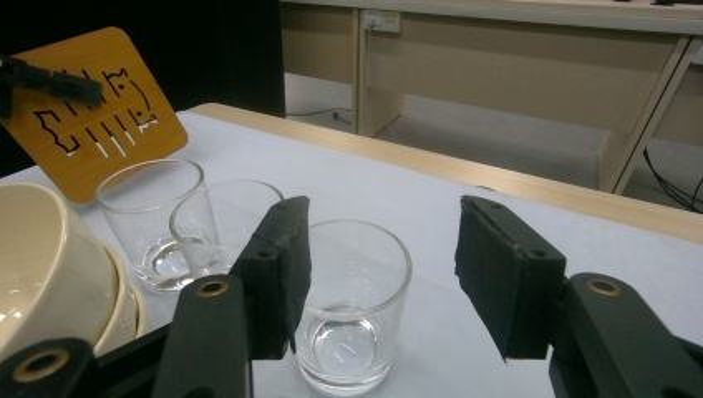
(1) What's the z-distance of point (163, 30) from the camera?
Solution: Close to 3.7 ft.
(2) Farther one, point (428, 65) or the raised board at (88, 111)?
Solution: Point (428, 65) is more distant.
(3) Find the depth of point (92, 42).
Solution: It's roughly 1.2 ft from the lens.
